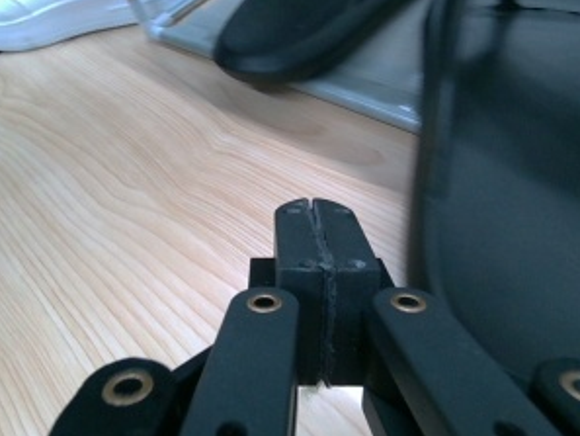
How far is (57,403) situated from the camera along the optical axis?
0.597 feet

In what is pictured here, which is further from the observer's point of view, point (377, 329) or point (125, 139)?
point (125, 139)

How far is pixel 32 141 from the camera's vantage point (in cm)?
31.2

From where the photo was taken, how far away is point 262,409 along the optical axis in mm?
51

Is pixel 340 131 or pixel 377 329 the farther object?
pixel 340 131

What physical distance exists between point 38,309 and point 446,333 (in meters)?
0.218

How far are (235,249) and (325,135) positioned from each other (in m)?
0.085

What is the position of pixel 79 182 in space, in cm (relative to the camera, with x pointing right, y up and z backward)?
(-13.7, 2.3, -27.0)

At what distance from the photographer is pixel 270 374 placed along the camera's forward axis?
5.6cm

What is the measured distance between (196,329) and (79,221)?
113mm

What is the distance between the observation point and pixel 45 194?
10.66 inches

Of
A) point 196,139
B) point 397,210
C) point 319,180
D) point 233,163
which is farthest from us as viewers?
point 196,139

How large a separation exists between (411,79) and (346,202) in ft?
0.306

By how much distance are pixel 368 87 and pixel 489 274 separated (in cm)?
13.3

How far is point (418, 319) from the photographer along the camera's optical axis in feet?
0.224

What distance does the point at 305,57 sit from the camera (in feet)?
0.791

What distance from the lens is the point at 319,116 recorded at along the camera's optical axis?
0.255 metres

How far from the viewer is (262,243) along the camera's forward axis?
0.209 metres

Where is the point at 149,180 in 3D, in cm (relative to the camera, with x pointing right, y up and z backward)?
(-8.6, 2.3, -25.5)

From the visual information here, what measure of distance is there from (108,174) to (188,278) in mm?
108

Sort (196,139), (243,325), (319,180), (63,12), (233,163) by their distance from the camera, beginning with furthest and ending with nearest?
(63,12)
(196,139)
(233,163)
(319,180)
(243,325)

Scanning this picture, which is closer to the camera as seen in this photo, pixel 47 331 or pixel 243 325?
pixel 243 325

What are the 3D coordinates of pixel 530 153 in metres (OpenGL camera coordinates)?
(0.112, 0.030, -0.200)
